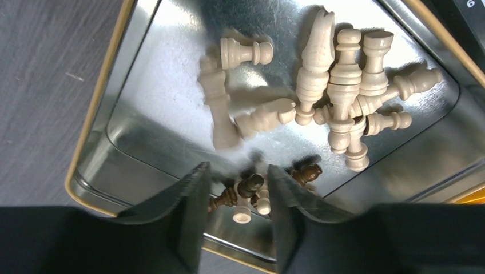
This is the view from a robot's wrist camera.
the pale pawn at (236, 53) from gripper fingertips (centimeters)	6.5
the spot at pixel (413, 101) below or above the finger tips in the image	above
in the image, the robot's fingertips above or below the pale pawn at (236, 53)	below
